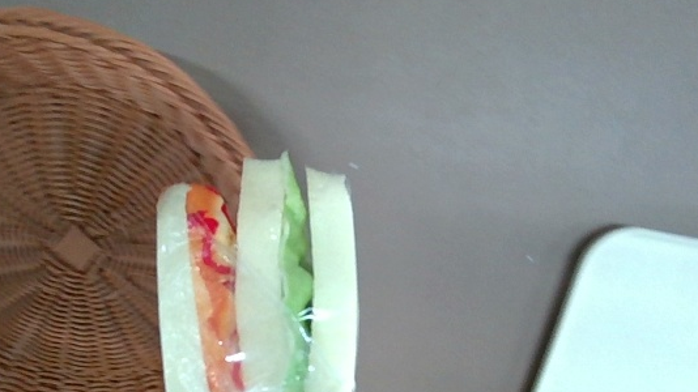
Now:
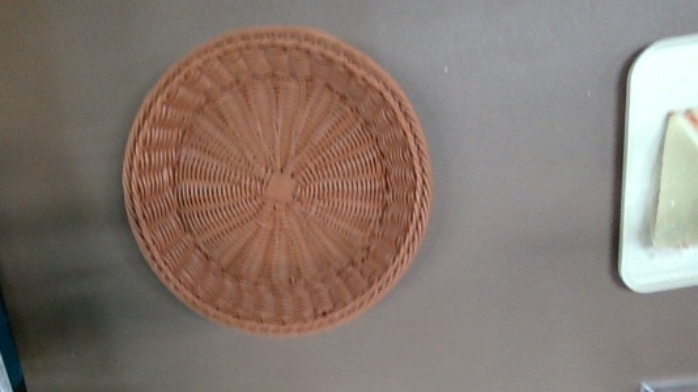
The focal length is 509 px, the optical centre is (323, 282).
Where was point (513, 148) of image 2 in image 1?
[413, 294]
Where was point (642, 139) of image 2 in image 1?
[576, 336]
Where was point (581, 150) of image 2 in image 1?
[498, 325]
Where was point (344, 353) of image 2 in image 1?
out of view
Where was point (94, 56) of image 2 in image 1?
out of view
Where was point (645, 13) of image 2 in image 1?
[626, 186]
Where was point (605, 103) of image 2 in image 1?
[546, 279]
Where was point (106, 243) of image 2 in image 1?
out of view
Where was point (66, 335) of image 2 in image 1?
out of view
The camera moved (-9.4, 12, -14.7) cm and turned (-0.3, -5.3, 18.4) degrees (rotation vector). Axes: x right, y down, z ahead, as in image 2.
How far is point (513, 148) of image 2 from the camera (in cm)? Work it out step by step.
Match in image 1: (413, 294)
Lens distortion: small
Without the rotation = (413, 294) rotated by (0.3, 5.3, -18.4) degrees = (460, 254)
Shift in y = 254 - 148 = 106 px
Pixels from centre = 254 - 282 = -28 px
Depth = (focal length × move down - pixels from centre × move ahead) / shift = (509 × 12 - (-28) × (-14.7)) / 106 = (6108 - 411.6) / 106 = 5696.4 / 106 = 53.7 cm
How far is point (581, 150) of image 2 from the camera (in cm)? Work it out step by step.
Match in image 1: (498, 325)
Lens distortion: small
Without the rotation = (498, 325) rotated by (0.3, 5.3, -18.4) degrees = (556, 257)
Shift in y = 257 - 150 = 107 px
Pixels from centre = 257 - 282 = -25 px
Depth = (focal length × move down - pixels from centre × move ahead) / shift = (509 × 12 - (-25) × (-14.7)) / 107 = (6108 - 367.5) / 107 = 5740.5 / 107 = 53.6 cm
